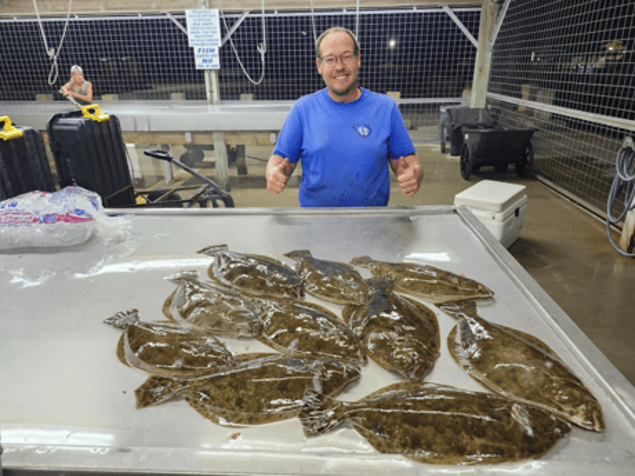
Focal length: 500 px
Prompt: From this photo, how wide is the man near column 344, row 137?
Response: 0.5 m.

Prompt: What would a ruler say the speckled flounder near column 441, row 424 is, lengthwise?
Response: 0.5 m.

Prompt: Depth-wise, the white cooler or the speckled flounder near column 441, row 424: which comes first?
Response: The speckled flounder.

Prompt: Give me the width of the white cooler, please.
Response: 0.3 m.

